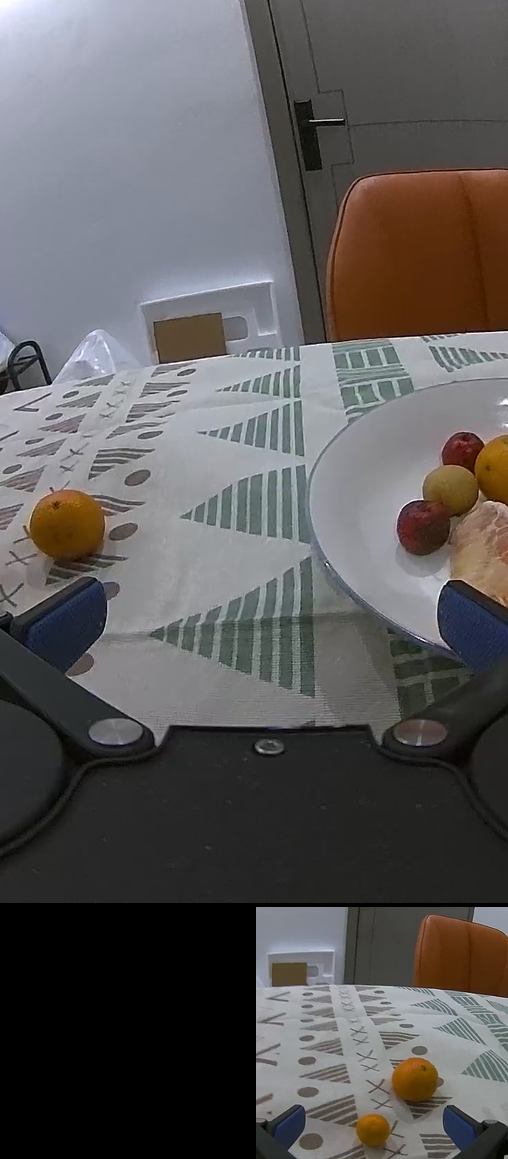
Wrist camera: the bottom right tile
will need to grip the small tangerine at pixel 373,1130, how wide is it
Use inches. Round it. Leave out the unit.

1

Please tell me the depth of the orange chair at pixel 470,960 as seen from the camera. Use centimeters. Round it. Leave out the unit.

71

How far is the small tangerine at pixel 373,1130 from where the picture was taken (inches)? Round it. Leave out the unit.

6

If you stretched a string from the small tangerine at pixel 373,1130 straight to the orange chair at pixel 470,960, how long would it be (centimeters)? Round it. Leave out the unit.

72

